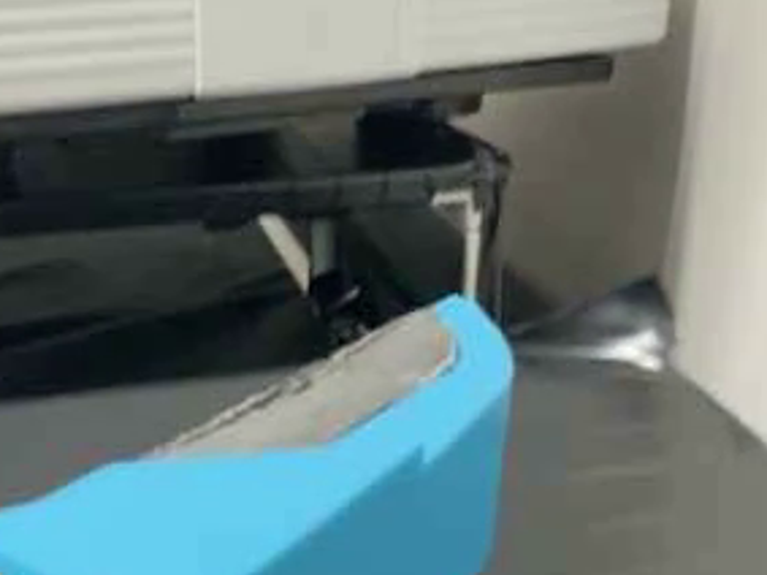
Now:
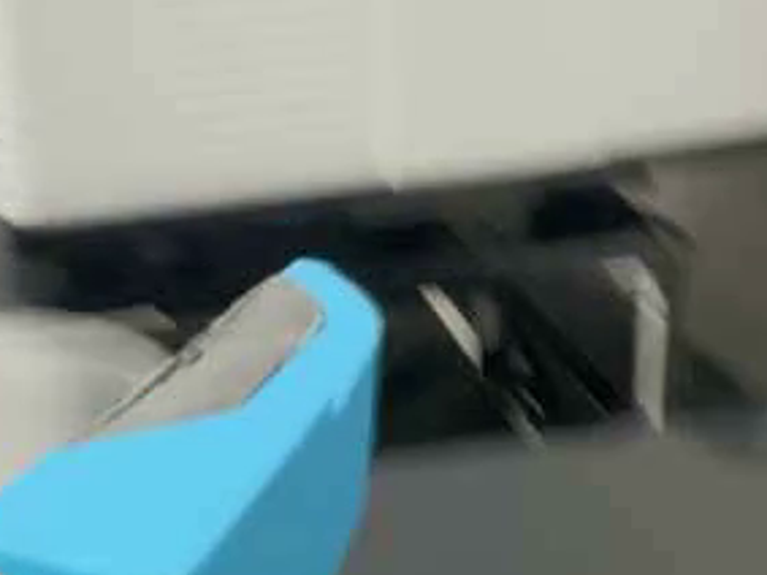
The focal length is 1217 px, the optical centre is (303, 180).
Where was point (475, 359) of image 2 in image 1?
[304, 283]
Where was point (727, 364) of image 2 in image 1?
[536, 280]
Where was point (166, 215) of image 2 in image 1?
out of view
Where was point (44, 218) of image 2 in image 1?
out of view
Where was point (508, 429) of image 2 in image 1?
hidden
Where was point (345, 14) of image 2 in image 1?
out of view
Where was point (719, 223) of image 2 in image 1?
[539, 146]
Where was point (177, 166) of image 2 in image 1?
out of view
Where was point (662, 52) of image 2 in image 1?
out of view
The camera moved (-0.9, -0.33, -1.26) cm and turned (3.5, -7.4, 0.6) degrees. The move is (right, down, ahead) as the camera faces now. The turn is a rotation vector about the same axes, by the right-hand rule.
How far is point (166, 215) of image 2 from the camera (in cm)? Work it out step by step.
Match in image 1: out of view, so can't triangulate
Estimated depth ≈ 40.3 cm
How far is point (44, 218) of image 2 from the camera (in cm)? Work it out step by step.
Match in image 1: out of view, so can't triangulate
Estimated depth ≈ 38.6 cm
